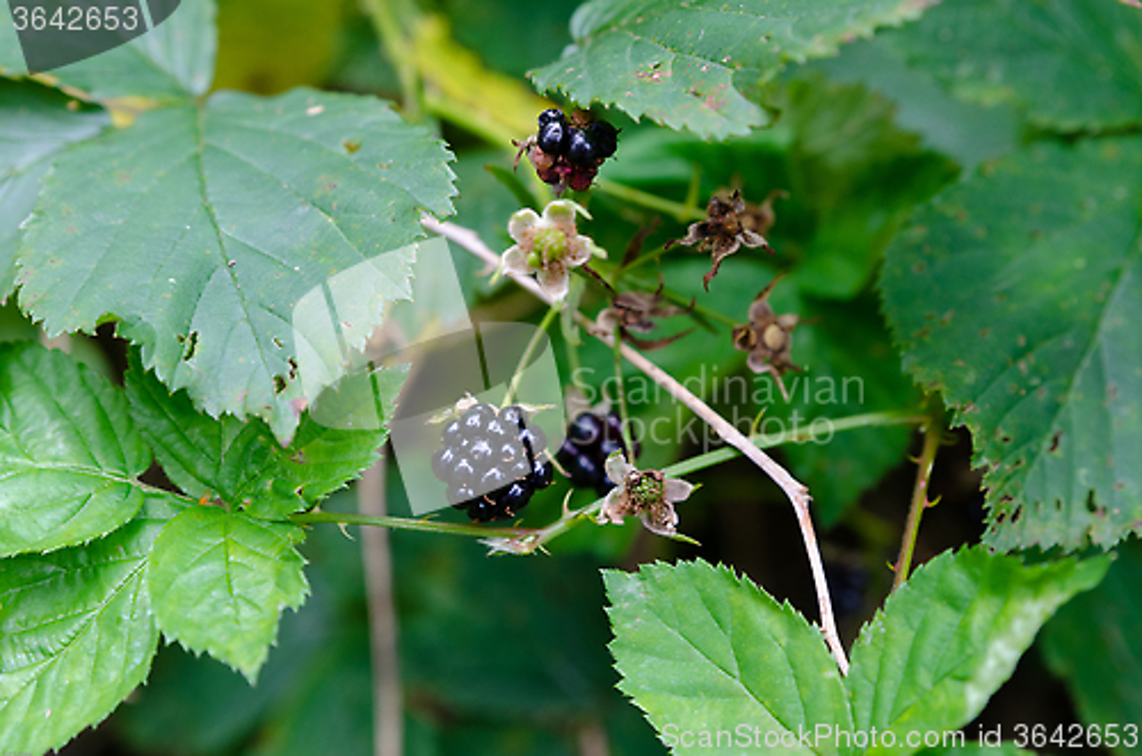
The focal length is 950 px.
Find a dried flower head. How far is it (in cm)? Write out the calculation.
Position in the image: (768, 339)
Edge pixels: (761, 291), (786, 398)
Apparent size = sqrt((786 - 761)^2 + (398 - 291)^2) = 110 px
Physical size: about 2.0 cm
Depth = focal length * physical size / apparent size = 950 * 2.0 / 110 = 17.3 cm
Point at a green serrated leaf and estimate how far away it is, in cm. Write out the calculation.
Position in the image: (238, 240)
Edge pixels: (23, 286), (448, 195)
Apparent size = sqrt((448 - 23)^2 + (286 - 195)^2) = 435 px
Physical size: about 6.7 cm
Depth = focal length * physical size / apparent size = 950 * 6.7 / 435 = 14.6 cm
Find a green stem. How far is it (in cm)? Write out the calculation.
Position in the image: (592, 508)
Edge pixels: (295, 521), (926, 416)
Apparent size = sqrt((926 - 295)^2 + (521 - 416)^2) = 640 px
Physical size: about 9.5 cm
Depth = focal length * physical size / apparent size = 950 * 9.5 / 640 = 14.1 cm
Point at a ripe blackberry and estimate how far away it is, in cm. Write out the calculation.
Position in the image: (492, 462)
Edge pixels: (476, 519), (505, 407)
Apparent size = sqrt((505 - 476)^2 + (519 - 407)^2) = 116 px
Physical size: about 1.8 cm
Depth = focal length * physical size / apparent size = 950 * 1.8 / 116 = 14.7 cm
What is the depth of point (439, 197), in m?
0.147
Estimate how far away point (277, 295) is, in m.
0.141
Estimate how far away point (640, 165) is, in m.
0.207
